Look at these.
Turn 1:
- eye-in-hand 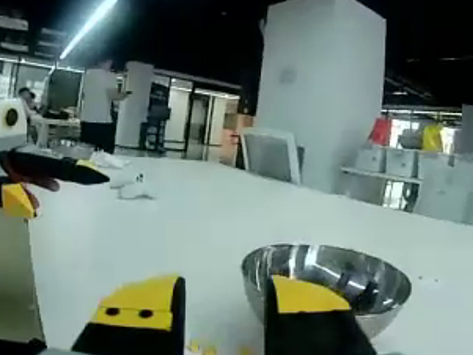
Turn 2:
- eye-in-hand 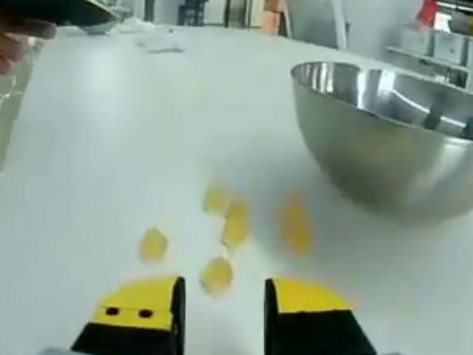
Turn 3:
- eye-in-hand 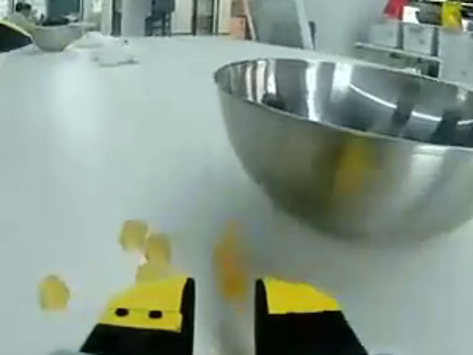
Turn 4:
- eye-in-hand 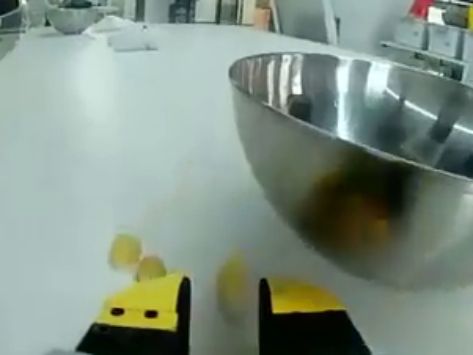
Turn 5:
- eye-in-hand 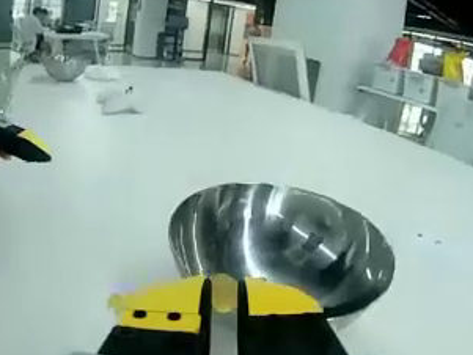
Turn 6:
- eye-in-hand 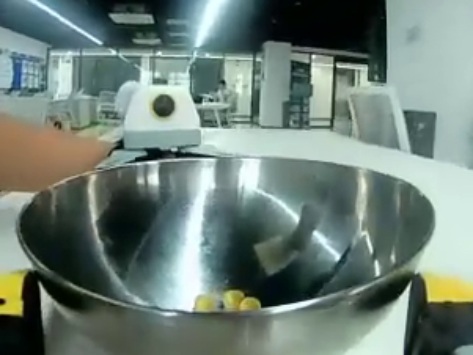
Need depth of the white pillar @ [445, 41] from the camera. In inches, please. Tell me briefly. Roughly 92.0in from the viewpoint.
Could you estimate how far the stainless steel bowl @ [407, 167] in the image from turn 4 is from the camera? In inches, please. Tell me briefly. Estimated at 2.9in.
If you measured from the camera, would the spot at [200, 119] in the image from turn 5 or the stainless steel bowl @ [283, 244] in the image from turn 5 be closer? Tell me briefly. Closer: the stainless steel bowl @ [283, 244] in the image from turn 5
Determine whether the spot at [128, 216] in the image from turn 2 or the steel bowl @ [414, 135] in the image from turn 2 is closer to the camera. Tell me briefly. It looks like the steel bowl @ [414, 135] in the image from turn 2 is nearer.
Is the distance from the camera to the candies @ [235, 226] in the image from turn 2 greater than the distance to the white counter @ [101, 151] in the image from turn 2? no
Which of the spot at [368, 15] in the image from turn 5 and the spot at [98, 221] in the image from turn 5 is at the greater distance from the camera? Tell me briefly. The spot at [368, 15] in the image from turn 5 is deeper.
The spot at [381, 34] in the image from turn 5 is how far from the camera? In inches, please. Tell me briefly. Depth: 116.8in.
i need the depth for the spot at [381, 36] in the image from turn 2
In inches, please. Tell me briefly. 102.9in, roughly.
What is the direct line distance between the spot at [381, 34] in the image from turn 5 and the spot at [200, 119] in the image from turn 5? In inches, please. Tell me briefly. Somewhere around 114.5in.
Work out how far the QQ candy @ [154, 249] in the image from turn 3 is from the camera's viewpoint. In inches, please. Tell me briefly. Maybe 7.0in.
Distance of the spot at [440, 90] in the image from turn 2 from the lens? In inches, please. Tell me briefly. Roughly 10.4in from the viewpoint.
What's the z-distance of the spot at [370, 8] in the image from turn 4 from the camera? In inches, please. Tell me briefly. I'd say 97.3in.
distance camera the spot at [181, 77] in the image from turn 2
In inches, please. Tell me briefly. Depth: 22.0in.
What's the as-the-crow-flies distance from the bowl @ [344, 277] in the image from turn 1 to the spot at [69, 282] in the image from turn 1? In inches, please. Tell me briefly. About 14.5in.
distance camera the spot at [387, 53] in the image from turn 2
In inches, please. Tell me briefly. I'd estimate 103.2in.
